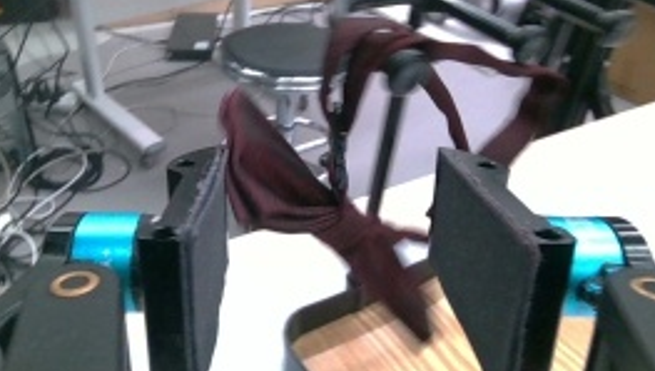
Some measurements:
Tell me the distance from the viewpoint to pixel 130,108. [cm] Digits only.
179.7

Depth comparison between pixel 596,178 and the tray seen at 300,347: which is farther?
pixel 596,178

Verify: pixel 255,347 has smaller depth from the camera than pixel 559,290. (Y/N)
N.

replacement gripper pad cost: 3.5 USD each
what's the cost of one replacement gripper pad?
A replacement gripper pad costs 3.5 USD.

Figure out the depth difference between pixel 158,183 and the closer pixel 556,364
[cm] Digits only.
117.9

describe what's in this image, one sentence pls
A dark maroon bow tie with a strap hangs between two black gripper jaws, above a tray with a wood-look base on a white table, with a round stool and loose cables behind.

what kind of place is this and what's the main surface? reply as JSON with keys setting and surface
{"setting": "indoor workspace or lab with cables on the floor", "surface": "white tabletop"}

